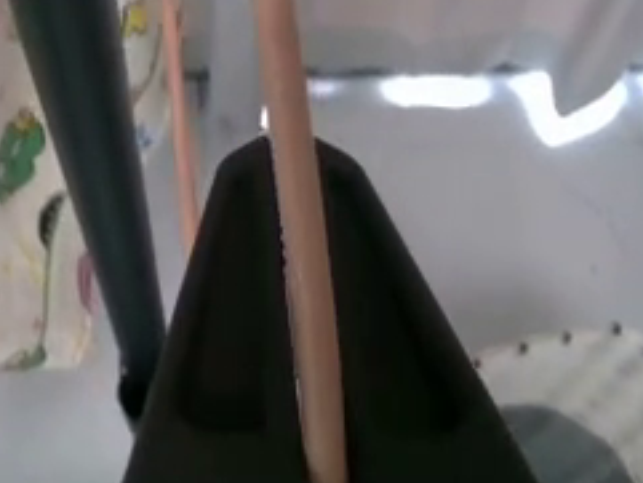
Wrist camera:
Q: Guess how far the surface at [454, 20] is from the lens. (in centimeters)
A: 120.0 centimeters.
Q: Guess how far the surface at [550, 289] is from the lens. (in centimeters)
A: 122.1 centimeters.
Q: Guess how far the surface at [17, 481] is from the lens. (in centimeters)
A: 103.0 centimeters.
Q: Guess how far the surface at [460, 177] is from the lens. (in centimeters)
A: 127.0 centimeters.
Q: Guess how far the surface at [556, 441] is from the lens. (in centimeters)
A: 86.8 centimeters.
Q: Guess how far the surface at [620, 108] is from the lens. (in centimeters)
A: 134.0 centimeters.
